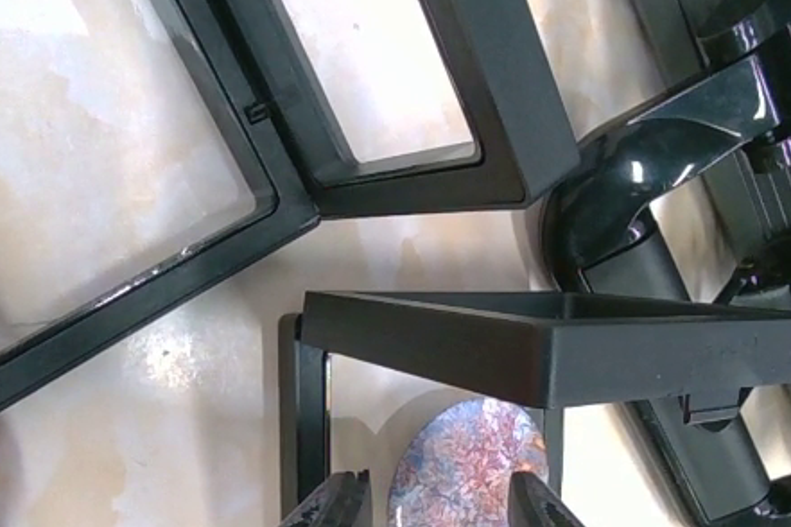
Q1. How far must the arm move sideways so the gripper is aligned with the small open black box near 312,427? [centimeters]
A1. 2.4cm to the left to line up with the small open black box near 312,427.

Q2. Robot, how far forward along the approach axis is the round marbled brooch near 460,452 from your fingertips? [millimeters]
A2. That'd be 15mm.

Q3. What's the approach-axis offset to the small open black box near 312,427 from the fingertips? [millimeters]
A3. About 11mm, forward only.

